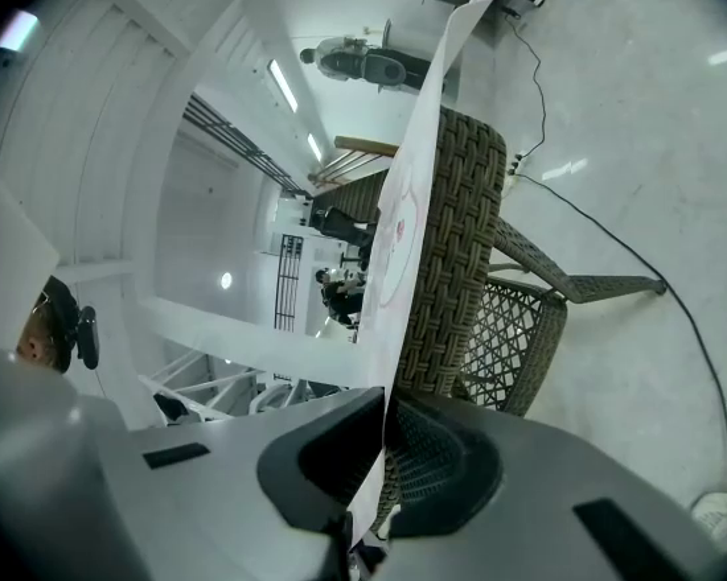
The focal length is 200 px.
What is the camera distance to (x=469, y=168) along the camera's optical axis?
10.4 centimetres

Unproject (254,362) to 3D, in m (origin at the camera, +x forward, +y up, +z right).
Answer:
(1.297, -0.503, -0.776)

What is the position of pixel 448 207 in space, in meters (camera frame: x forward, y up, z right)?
(0.109, 0.050, 0.051)

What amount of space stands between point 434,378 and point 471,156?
0.15 m

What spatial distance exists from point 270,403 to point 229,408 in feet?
0.99

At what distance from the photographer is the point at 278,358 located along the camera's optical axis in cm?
131.8

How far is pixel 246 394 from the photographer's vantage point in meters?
1.34

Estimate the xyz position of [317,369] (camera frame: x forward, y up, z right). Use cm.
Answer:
(131.3, -53.6, -31.7)

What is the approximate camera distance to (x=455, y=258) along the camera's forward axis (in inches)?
4.38

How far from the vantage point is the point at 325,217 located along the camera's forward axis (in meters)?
2.21

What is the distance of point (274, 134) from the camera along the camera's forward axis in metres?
2.80

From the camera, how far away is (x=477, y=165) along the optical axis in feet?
0.34

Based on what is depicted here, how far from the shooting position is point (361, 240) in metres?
2.23

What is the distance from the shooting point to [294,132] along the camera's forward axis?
322.4 centimetres
